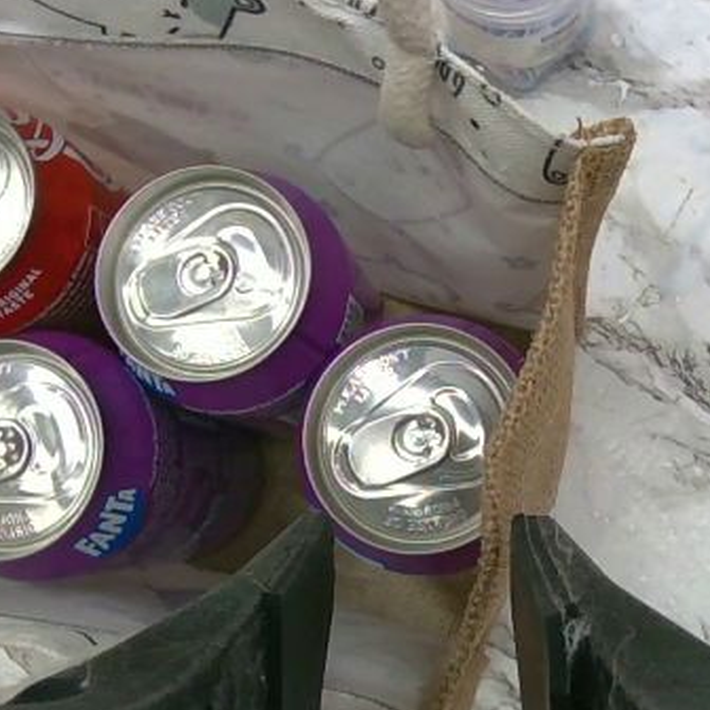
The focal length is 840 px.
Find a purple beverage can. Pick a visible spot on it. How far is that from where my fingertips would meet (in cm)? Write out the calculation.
Where the fingertips would meet: at (422, 529), depth ≈ 14.9 cm
Purple beverage can: at (406, 406), depth ≈ 19.5 cm
Forward = object depth − fingertip depth = 19.5 − 14.9 = 4.6 cm
Right of the fingertips ≈ -0.6 cm
Down from the fingertips ≈ -2.3 cm
Total distance = √(forward² + right² + down²) = √(4.6² + (-0.6)² + (-2.3)²) = 5.2 cm
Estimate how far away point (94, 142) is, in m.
0.243
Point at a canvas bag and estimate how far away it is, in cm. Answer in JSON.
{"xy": [468, 210], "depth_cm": 20.9}
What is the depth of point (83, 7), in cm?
18.4
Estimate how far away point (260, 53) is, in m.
0.193
